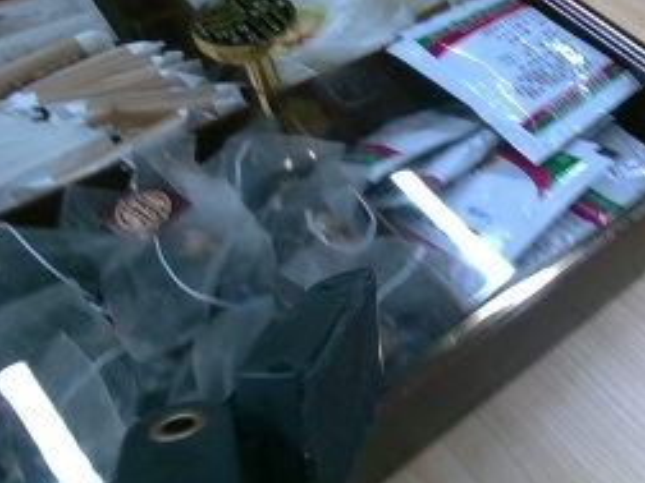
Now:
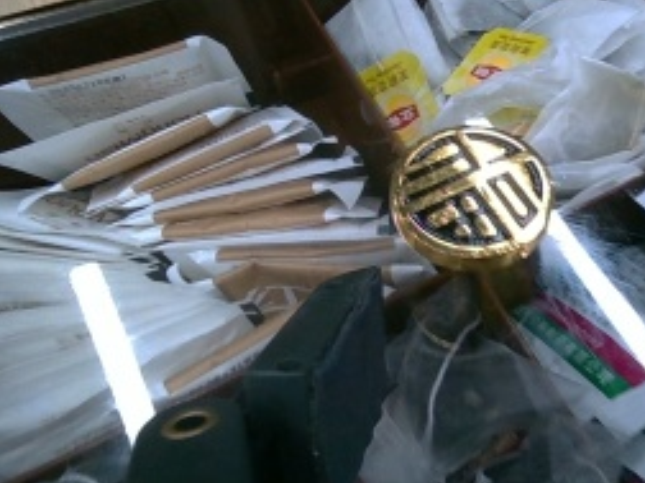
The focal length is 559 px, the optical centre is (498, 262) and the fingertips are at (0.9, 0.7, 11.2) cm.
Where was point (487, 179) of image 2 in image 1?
[255, 15]
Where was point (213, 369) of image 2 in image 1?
[86, 167]
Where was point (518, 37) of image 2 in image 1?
out of view
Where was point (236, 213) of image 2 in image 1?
[103, 94]
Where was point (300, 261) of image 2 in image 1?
[150, 105]
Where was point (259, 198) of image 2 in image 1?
[119, 81]
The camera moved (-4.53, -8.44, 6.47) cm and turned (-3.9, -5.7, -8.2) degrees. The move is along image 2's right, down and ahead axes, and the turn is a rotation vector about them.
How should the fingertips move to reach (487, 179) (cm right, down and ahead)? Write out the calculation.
Same point in image 1: (255, 15)
Lens distortion: small
Without the rotation = (255, 15) rotated by (3.9, 5.7, 8.2) degrees = (351, -51)
Shift in y = -51 - 179 = -230 px
Pixels from centre = -51 - 262 = -313 px
Depth = (focal length * move down - pixels from centre * move ahead) / shift = (559 * (-8.44) - (-313) * 6.47) / (-230) = (-4717.96 - (-2025.11)) / (-230) = -2692.85 / (-230) = 11.7 cm
Right of the camera = (x - centre x) * depth / focal length = (487 - 498) * 11.7 / 559 = -0.2 cm
Down from the camera = (y - centre y) * depth / focal length = (179 - 262) * 11.7 / 559 = -1.7 cm
From the fingertips = (right, down, depth) - fingertips = (-0.2, -1.7, 11.7) - (0.9, 0.7, 11.2) = (-1.1, -2.4, 0.5) cm
Between the fingers? no
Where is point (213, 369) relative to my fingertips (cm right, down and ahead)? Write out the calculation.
Same point in image 1: (86, 167)
Lens distortion: small
Without the rotation = (86, 167) rotated by (3.9, 5.7, 8.2) degrees = (179, 83)
Shift in y = 83 - 369 = -286 px
Pixels from centre = 83 - 262 = -179 px
Depth = (focal length * move down - pixels from centre * move ahead) / shift = (559 * (-8.44) - (-179) * 6.47) / (-286) = (-4717.96 - (-1158.13)) / (-286) = -3559.83 / (-286) = 12.4 cm
Right of the camera = (x - centre x) * depth / focal length = (213 - 498) * 12.4 / 559 = -6.3 cm
Down from the camera = (y - centre y) * depth / focal length = (369 - 262) * 12.4 / 559 = 2.4 cm
From the fingertips = (right, down, depth) - fingertips = (-6.3, 2.4, 12.4) - (0.9, 0.7, 11.2) = (-7.2, 1.7, 1.2) cm
Between the fingers? no
